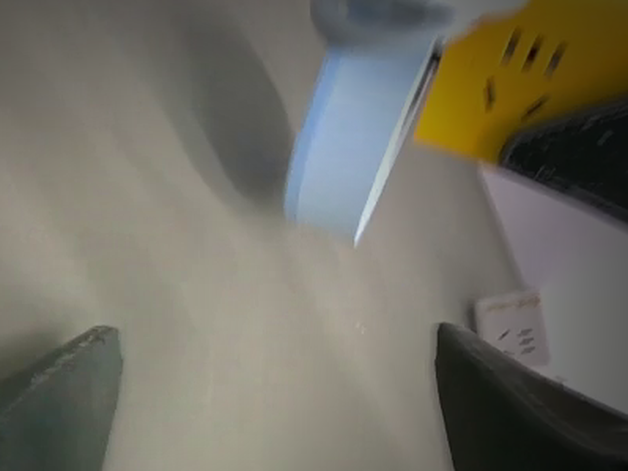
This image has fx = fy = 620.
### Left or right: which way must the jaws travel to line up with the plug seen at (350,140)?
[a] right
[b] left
[a]

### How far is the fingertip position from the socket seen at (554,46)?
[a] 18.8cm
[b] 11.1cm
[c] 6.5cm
[b]

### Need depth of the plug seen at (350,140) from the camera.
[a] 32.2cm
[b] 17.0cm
[b]

